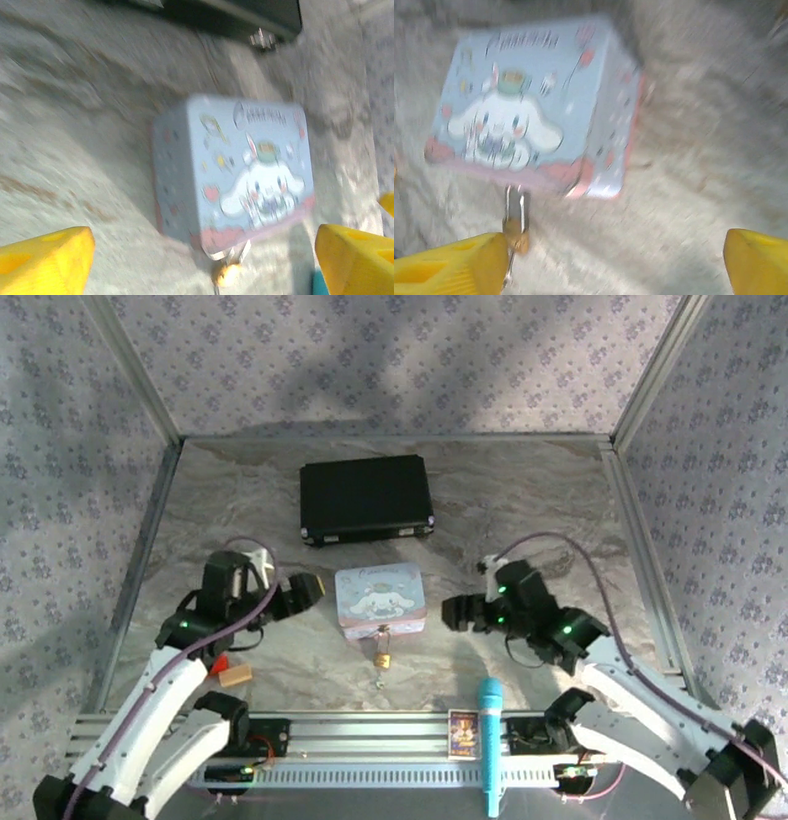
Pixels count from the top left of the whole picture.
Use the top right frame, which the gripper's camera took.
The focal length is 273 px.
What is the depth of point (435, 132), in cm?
24.8
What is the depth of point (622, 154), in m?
0.23
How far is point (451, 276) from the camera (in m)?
0.07
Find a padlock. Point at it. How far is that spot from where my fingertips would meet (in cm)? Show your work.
Where the fingertips would meet: at (616, 244), depth ≈ 9.3 cm
Padlock: at (515, 235), depth ≈ 24.9 cm
Ahead = object depth - fingertip depth = 24.9 - 9.3 = 15.6 cm
Right of the fingertips ≈ -9.1 cm
Down from the fingertips ≈ 5.1 cm
Total distance = √(ahead² + right² + down²) = √(15.6² + (-9.1)² + 5.1²) = 18.8 cm
